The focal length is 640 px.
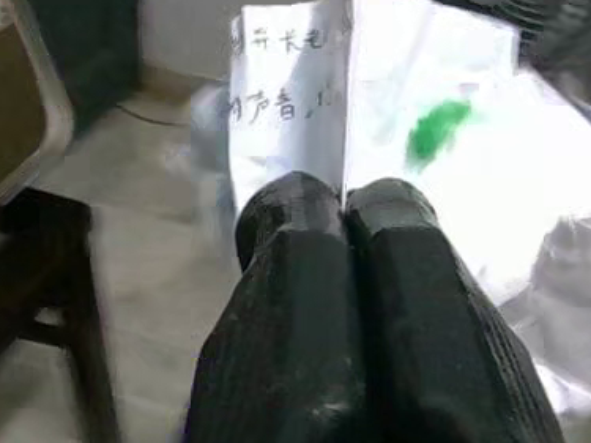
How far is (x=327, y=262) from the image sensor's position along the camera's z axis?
7.2 centimetres

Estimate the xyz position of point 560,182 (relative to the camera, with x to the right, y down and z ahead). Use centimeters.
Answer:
(5.6, -0.8, 13.6)

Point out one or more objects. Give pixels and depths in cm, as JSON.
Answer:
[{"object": "crumpled white paper", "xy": [449, 166], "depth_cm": 13.2}]

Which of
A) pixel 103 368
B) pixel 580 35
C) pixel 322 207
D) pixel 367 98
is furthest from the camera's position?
pixel 103 368

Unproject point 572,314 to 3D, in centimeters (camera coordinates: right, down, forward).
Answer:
(5.4, 1.8, 12.7)

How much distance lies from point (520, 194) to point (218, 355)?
9.1cm

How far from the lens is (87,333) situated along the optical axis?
74.6cm

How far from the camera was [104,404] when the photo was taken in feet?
2.744

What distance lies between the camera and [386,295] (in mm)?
70

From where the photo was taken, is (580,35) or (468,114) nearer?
(468,114)

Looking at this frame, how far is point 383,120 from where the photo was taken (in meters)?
0.122

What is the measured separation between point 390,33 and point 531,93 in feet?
0.123

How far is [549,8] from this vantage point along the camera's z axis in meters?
0.586

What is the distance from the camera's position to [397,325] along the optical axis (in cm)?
6.6

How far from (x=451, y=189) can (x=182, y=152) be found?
5.7 cm

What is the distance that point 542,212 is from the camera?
5.29 inches

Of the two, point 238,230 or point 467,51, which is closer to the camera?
point 238,230

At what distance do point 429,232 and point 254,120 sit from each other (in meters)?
0.054
